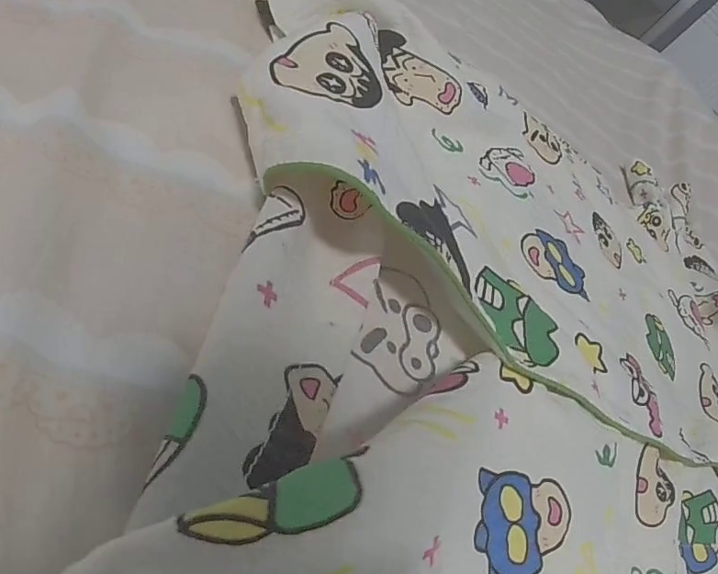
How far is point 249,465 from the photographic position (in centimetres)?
11.2

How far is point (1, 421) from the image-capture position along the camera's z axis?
0.279ft

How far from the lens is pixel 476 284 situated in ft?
0.665

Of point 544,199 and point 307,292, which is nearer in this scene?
point 307,292

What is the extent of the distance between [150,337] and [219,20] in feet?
0.589

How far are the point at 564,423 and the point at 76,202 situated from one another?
19.6 cm

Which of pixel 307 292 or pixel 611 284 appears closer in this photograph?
pixel 307 292

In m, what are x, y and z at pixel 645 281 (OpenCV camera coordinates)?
(0.218, -0.010, 0.347)

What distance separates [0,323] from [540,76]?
0.537 meters

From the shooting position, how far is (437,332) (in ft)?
0.604

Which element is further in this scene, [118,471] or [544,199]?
[544,199]

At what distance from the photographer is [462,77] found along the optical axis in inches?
12.52

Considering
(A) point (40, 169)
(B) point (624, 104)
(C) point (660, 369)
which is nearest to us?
(A) point (40, 169)

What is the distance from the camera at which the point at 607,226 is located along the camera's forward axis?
34.9cm

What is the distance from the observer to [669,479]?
233 mm

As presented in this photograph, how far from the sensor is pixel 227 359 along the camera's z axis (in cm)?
12.2

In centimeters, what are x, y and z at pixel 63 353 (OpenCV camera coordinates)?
(-7.2, 1.5, 10.2)

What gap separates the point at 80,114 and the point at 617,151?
54.5 centimetres

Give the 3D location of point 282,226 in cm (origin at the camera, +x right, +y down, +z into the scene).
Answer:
(-2.4, -2.0, 15.2)

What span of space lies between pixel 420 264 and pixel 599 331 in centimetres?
13.3

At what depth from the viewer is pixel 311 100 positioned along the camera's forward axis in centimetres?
16.3

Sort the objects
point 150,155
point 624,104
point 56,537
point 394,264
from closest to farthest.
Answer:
point 56,537 < point 150,155 < point 394,264 < point 624,104

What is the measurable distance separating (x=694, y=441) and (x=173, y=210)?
1.071ft
